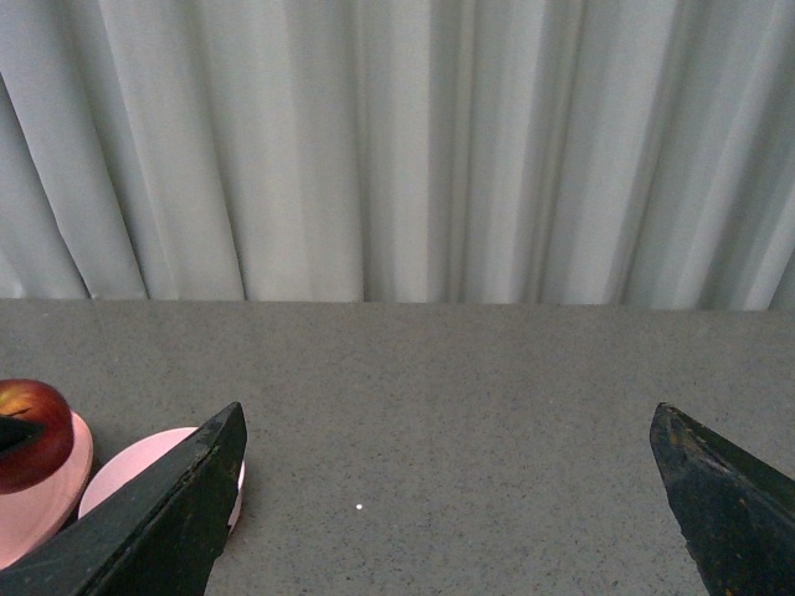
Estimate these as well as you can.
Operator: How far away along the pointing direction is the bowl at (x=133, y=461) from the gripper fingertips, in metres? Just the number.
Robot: 0.217
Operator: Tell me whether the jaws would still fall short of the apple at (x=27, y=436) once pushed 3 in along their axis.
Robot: yes
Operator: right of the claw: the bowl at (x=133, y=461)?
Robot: no
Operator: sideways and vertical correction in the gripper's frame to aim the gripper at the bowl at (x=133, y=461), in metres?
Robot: left: 0.233 and down: 0.255
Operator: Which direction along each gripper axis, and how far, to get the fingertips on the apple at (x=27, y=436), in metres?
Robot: left: 0.237, down: 0.153 and forward: 0.145
